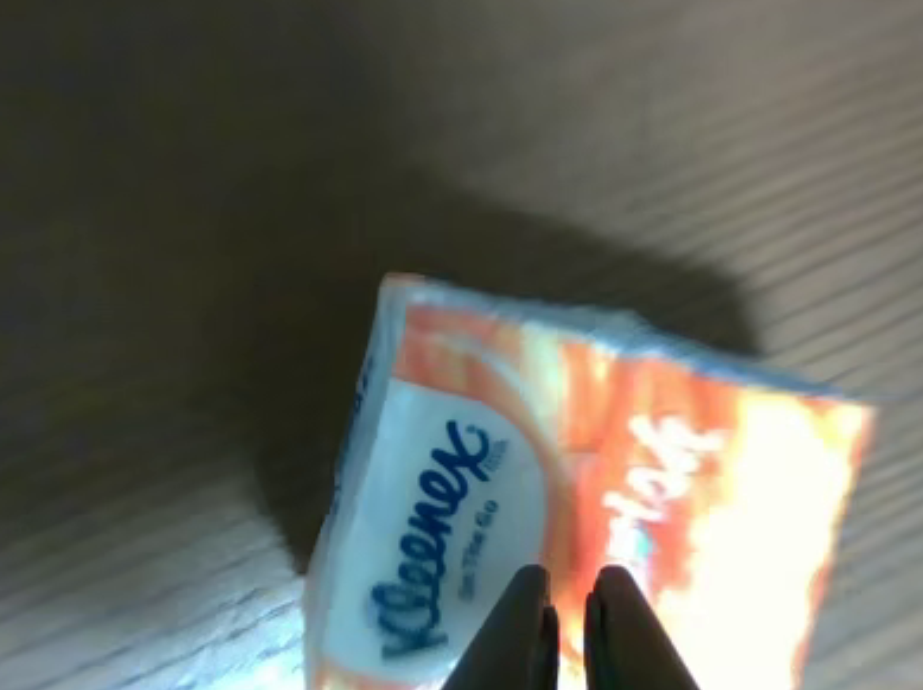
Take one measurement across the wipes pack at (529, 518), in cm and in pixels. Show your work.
True span ~ 7.2 cm
Endpoints: (337, 470), (820, 592)
Span in pixels = sqrt((820 - 337)**2 + (592 - 470)**2) = 498 px
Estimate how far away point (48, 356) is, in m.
0.105
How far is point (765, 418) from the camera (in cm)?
10.8
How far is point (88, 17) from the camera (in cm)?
10.2
